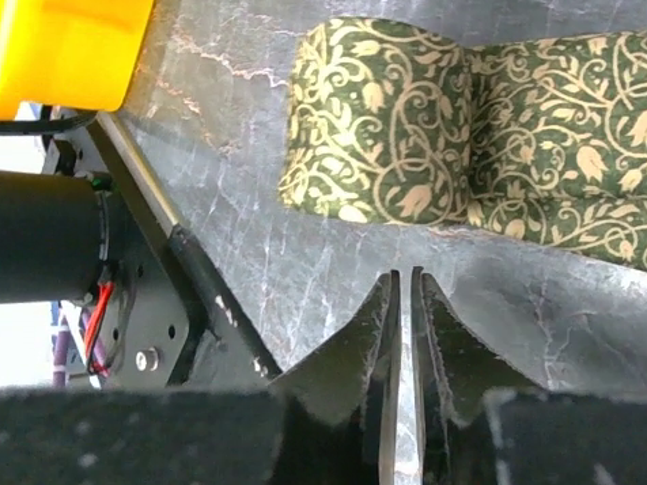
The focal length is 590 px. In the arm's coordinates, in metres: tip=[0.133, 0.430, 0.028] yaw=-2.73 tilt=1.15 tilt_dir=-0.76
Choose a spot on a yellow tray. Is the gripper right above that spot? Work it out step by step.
Yellow tray: pixel (48, 7)
Where the gripper would land: (450, 285)
Offset right in the picture ≈ -0.183 m
Offset up in the picture ≈ 0.121 m
Picture right, in the arm's axes = (cos(yaw), sin(yaw)) = (cos(-2.73), sin(-2.73)) = (-0.916, -0.400)
Picture up, in the arm's axes = (-sin(yaw), cos(yaw)) = (0.400, -0.916)
Move = offset right × picture right + offset up × picture up = -0.183 × (-0.916, -0.400) + 0.121 × (0.400, -0.916) = (0.216, -0.038) m
Goal = tip + move = (0.133, 0.430) + (0.216, -0.038) = (0.349, 0.392) m
Distance to move = √(0.216² + (-0.038)²) = 0.219 m
Lined up (within 0.02 m)? 0.219 ≥ 0.02, so no
